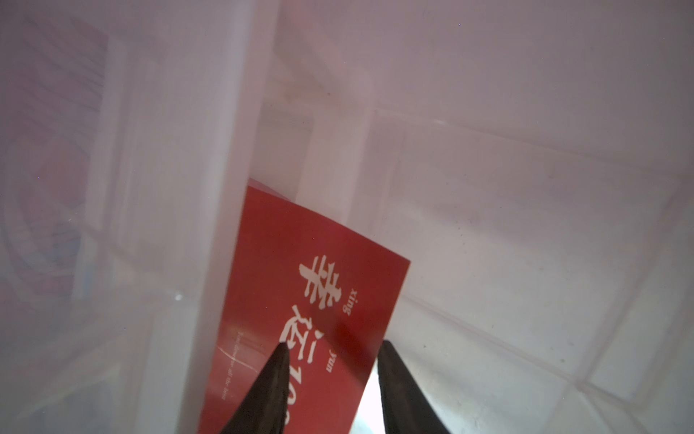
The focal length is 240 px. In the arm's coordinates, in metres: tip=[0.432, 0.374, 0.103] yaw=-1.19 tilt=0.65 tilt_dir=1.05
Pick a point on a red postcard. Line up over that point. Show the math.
Red postcard: at (316, 282)
Where the gripper would land: (346, 344)
Gap right in the picture ≈ -0.014 m
Gap up in the picture ≈ 0.023 m
Picture right, in the arm's axes = (cos(yaw), sin(yaw)) = (cos(-1.19), sin(-1.19)) = (0.372, -0.928)
Picture up, in the arm's axes = (-sin(yaw), cos(yaw)) = (0.928, 0.372)
Move = gap right × picture right + gap up × picture up = -0.014 × (0.372, -0.928) + 0.023 × (0.928, 0.372) = (0.016, 0.022) m
Goal = tip + move = (0.432, 0.374) + (0.016, 0.022) = (0.448, 0.396) m
Length of the move = √(0.016² + 0.022²) = 0.027 m
Lined up before the move (within 0.02 m)? 0.027 ≥ 0.02, so no
